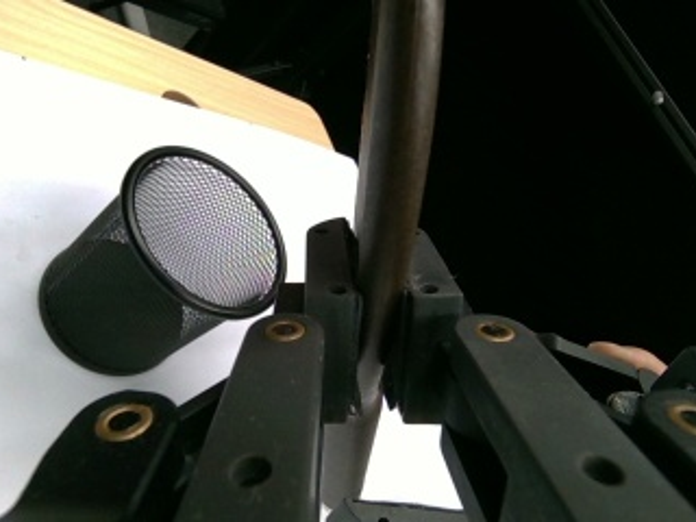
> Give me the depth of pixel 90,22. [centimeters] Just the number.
39
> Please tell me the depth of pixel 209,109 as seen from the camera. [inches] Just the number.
18
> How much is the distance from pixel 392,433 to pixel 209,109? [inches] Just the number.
14
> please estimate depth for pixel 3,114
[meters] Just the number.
0.27
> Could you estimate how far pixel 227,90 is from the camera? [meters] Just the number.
0.50
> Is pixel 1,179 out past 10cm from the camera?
yes
